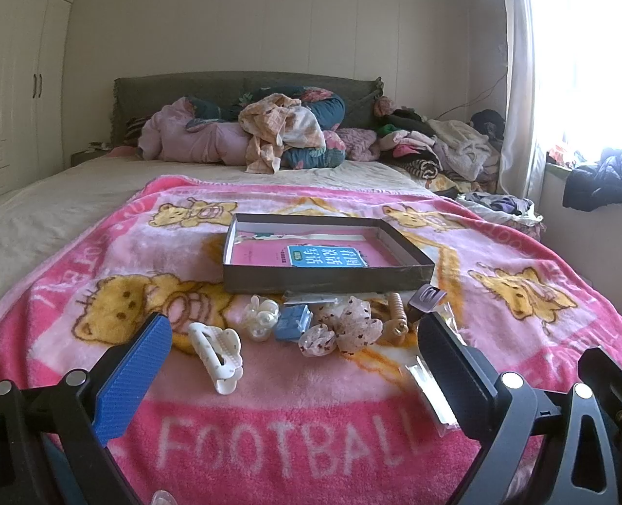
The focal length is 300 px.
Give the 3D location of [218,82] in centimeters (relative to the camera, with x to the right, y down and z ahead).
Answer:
(-67.7, -126.0, 189.7)

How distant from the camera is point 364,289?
403 mm

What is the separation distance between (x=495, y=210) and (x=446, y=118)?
128.4 cm

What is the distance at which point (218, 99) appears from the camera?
6.276 ft

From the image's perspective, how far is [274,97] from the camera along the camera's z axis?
136.9 centimetres

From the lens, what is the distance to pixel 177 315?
0.314 m

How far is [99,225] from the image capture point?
51.0 cm

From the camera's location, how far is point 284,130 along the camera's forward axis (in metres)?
1.316

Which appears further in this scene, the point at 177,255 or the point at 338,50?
the point at 338,50

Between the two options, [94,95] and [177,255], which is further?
[94,95]

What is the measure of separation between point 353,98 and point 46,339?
231.1 cm

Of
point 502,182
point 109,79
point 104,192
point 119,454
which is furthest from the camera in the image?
point 109,79

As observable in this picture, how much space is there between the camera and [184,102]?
1794 millimetres

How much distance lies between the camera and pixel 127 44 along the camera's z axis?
1.738m

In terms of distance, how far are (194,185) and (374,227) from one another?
0.574 meters

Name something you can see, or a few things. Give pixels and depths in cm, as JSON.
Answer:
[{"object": "white clip", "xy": [216, 354], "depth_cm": 25.3}]

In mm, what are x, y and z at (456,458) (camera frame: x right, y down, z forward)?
(128, 179, 191)

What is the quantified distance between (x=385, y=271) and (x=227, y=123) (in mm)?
1264
